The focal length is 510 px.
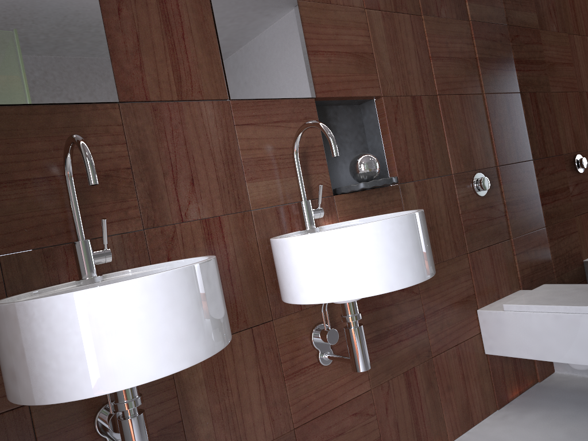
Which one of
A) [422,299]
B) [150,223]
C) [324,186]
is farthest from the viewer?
[422,299]

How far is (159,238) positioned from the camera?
4.18ft

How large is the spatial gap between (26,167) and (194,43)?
21.8 inches

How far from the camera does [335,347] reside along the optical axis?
5.14ft

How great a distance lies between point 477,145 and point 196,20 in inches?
50.5

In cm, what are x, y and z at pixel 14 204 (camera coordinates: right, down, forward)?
(-60, -3, 109)

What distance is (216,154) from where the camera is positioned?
54.9 inches

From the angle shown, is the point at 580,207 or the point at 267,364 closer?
the point at 267,364

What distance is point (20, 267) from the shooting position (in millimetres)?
1087

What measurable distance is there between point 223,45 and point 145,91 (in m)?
0.29

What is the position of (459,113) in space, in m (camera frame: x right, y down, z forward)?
(0.67, -0.44, 2.07)

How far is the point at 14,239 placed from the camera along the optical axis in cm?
108

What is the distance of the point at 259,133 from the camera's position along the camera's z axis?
149 centimetres

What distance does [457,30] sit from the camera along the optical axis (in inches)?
83.7

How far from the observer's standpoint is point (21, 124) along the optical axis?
44.0 inches

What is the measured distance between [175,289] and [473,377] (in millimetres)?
1492

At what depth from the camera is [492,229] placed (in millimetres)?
2124

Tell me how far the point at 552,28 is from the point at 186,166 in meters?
1.79

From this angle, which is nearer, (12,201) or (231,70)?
(12,201)

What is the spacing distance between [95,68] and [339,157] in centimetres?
89

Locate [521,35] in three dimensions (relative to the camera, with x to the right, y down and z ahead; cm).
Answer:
(104, -84, 232)

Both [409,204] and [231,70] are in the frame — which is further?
[409,204]

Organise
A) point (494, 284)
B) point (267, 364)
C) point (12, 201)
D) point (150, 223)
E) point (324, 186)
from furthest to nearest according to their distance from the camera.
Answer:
point (494, 284) → point (324, 186) → point (267, 364) → point (150, 223) → point (12, 201)
